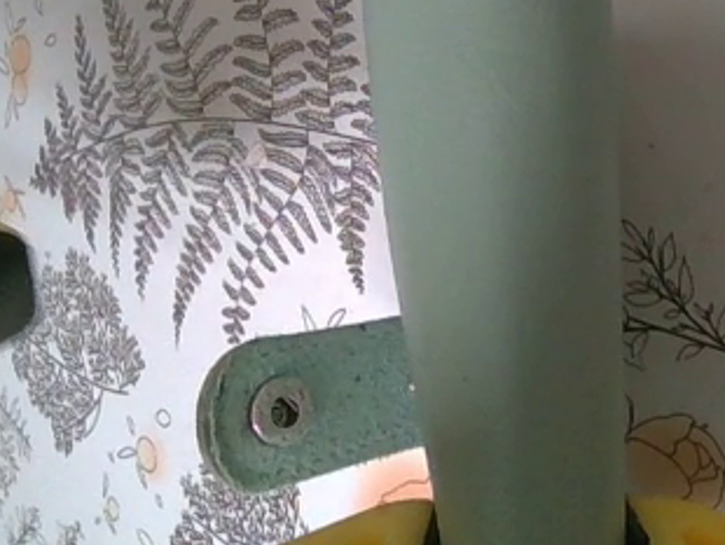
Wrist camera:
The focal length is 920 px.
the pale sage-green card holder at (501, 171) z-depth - 6.5 cm
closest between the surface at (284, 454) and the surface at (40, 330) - The surface at (284, 454)
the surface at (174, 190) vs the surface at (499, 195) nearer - The surface at (499, 195)
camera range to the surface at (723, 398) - 12.3 cm
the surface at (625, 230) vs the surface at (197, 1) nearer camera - The surface at (625, 230)
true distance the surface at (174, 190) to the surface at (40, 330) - 8.5 cm
